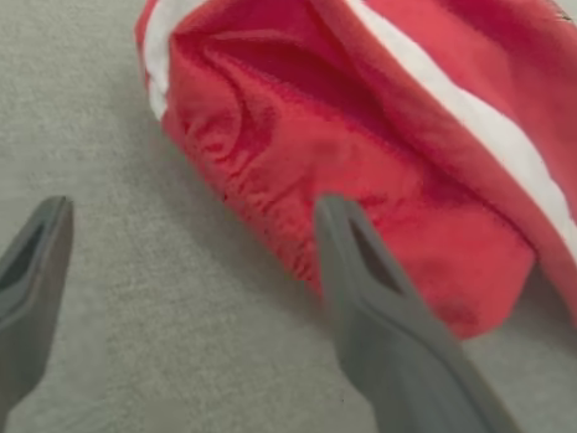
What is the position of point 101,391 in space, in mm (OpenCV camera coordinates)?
(-48, 45, 150)

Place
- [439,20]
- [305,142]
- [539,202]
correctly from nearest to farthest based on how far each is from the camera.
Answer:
[305,142], [539,202], [439,20]

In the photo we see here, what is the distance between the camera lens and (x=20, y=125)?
195 millimetres

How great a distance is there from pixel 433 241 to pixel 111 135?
0.376ft

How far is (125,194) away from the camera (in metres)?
0.20

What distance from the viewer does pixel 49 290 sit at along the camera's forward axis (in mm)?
86

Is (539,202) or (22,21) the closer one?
(539,202)

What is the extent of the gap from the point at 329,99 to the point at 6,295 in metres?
0.12

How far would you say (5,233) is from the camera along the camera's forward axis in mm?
164

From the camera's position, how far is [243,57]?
172 millimetres

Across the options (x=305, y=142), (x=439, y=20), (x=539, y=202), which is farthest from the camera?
(x=439, y=20)

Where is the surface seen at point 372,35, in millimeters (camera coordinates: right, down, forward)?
(22, -49, 167)

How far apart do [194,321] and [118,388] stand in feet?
0.10

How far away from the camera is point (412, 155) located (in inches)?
7.43

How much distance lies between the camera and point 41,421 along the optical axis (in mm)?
138

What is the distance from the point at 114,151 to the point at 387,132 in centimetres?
9.2

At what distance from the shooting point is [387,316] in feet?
0.28

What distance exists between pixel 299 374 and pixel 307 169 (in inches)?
2.34

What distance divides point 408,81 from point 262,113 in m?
0.04

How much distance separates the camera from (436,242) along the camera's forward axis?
0.599 feet

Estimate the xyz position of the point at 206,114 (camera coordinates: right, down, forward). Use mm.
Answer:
(-23, -29, 168)

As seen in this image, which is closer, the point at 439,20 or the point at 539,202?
the point at 539,202

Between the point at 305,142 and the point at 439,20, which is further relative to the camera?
the point at 439,20
